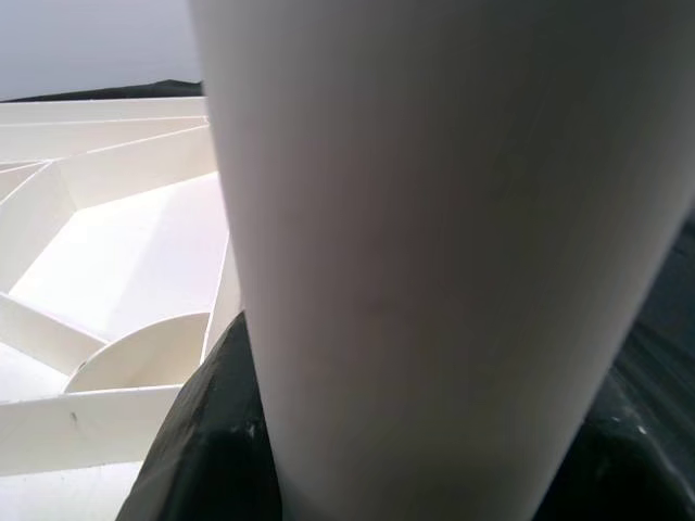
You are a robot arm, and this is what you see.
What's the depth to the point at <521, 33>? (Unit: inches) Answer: 1.6 inches.
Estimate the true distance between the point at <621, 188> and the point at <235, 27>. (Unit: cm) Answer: 4.3 centimetres.
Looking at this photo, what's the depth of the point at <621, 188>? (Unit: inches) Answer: 1.8 inches.
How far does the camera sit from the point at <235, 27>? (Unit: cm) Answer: 4.5 centimetres.
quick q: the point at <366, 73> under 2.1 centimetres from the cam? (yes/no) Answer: No.
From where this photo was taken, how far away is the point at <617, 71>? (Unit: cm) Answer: 4.1 centimetres.
